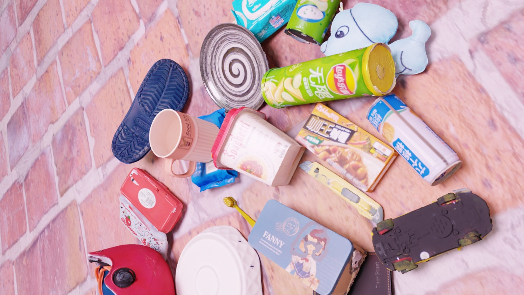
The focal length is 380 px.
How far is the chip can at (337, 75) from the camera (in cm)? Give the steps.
Edges: (263, 98), (395, 65)
Actual span parallel to the image plane ≈ 21.3 cm
Span in pixels = √((395 − 263)² + (98 − 65)²) = 136 px
Distance from the camera = focal length × actual span ÷ span in pixels = 380 × 21.3 ÷ 136 = 59.5 cm
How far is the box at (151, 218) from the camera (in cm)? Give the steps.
Edges: (133, 168), (166, 259)
Actual span parallel to the image plane ≈ 22.0 cm
Span in pixels = √((166 − 133)² + (259 − 168)²) = 97 px
Distance from the camera = focal length × actual span ÷ span in pixels = 380 × 22.0 ÷ 97 = 86.2 cm
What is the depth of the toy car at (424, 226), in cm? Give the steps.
Edges: (375, 253), (488, 206)
Actual span parallel to the image plane ≈ 16.0 cm
Span in pixels = √((488 − 375)² + (253 − 206)²) = 122 px
Distance from the camera = focal length × actual span ÷ span in pixels = 380 × 16.0 ÷ 122 = 49.8 cm
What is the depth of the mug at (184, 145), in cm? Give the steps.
Edges: (149, 131), (219, 130)
Actual span parallel to the image plane ≈ 12.6 cm
Span in pixels = √((219 − 149)² + (131 − 130)²) = 70 px
Distance from the camera = focal length × actual span ÷ span in pixels = 380 × 12.6 ÷ 70 = 68.4 cm
